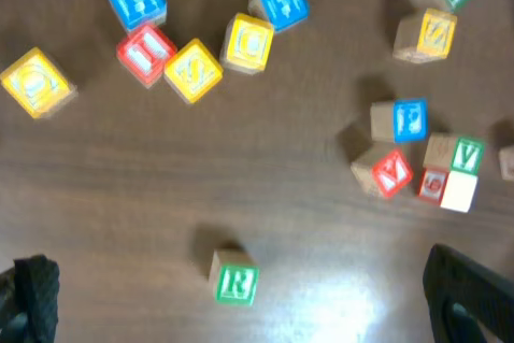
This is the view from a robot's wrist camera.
gripper pushed 10 inches where it points... still short of the wooden cube seen at (233,276)?
A. Yes
B. No
B
What horizontal-and-vertical displacement aligns the gripper with the wooden cube seen at (233,276)?
A. 0 inches right, 5 inches down
B. 0 inches right, 5 inches up
A
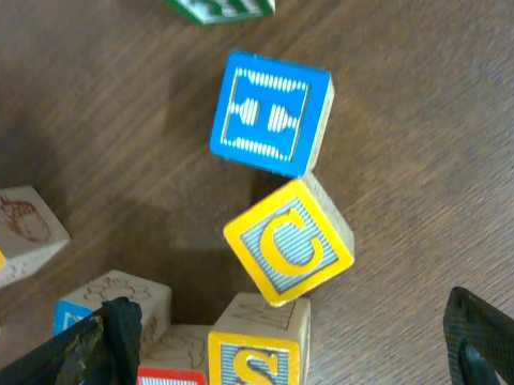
gripper pushed 3 inches where it points... still short of the wooden cube seen at (3,234)?
A. Yes
B. No
B
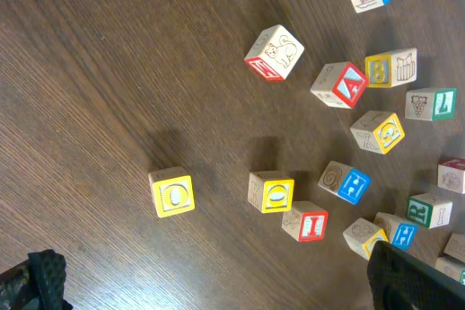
gripper pushed 4 inches where it points... still short of the wooden cube seen at (276,50)?
A. No
B. Yes
B
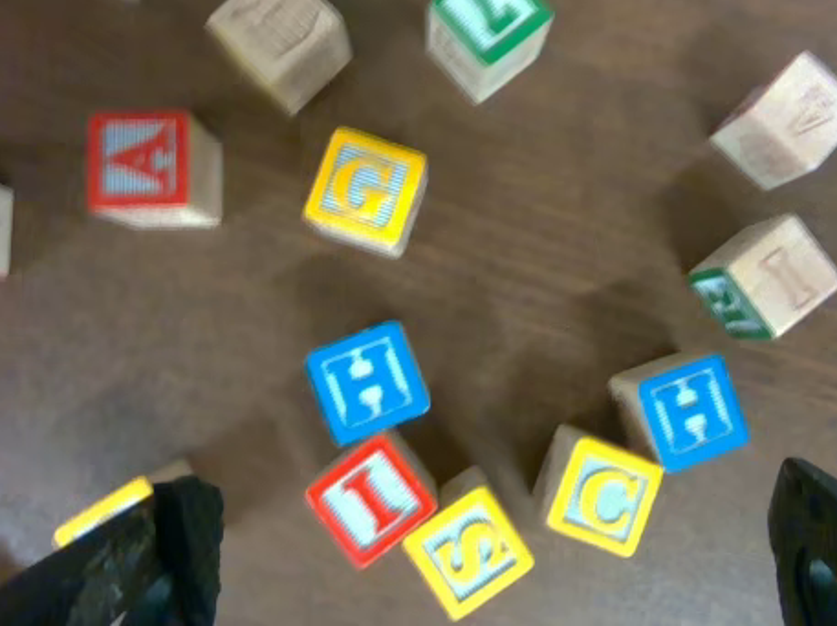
gripper pushed 3 inches where it points... still short of the wooden cube seen at (799,114)?
A. No
B. Yes
B
